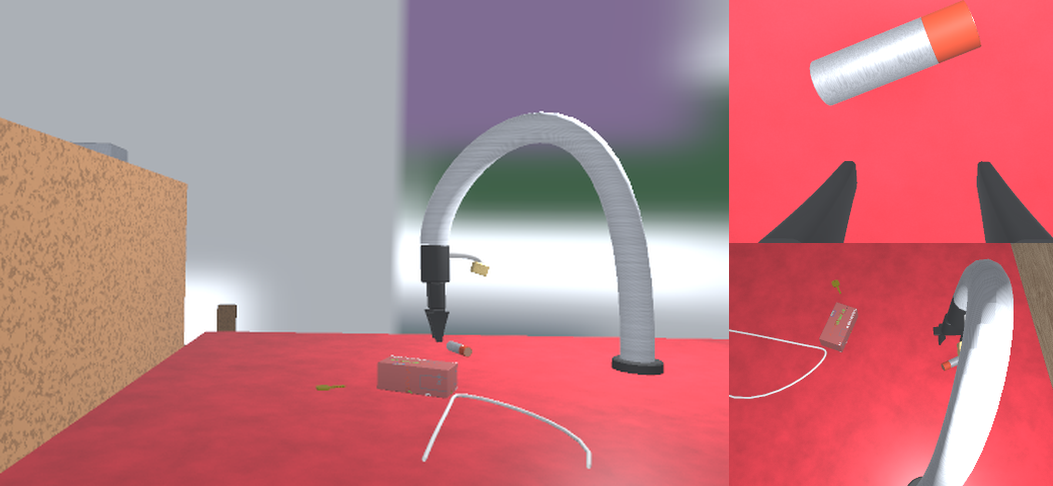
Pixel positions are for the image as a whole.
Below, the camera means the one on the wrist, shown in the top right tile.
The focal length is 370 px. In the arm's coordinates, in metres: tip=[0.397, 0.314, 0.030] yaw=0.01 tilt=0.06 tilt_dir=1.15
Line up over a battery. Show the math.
Battery: pixel (895, 54)
Where the gripper would land: (917, 143)
Gap right in the picture ≈ -0.009 m
Gap up in the picture ≈ 0.049 m
Picture right, in the arm's axes = (cos(yaw), sin(yaw)) = (cos(0.01), sin(0.01)) = (1.000, 0.010)
Picture up, in the arm's axes = (-sin(yaw), cos(yaw)) = (-0.010, 1.000)
Move = gap right × picture right + gap up × picture up = -0.009 × (1.000, 0.010) + 0.049 × (-0.010, 1.000) = (-0.009, 0.049) m
Goal = tip + move = (0.397, 0.314) + (-0.009, 0.049) = (0.388, 0.363) m
Length of the move = √((-0.009)² + 0.049²) = 0.050 m
Lined up before moving (within 0.02 m)? 0.050 ≥ 0.02, so no
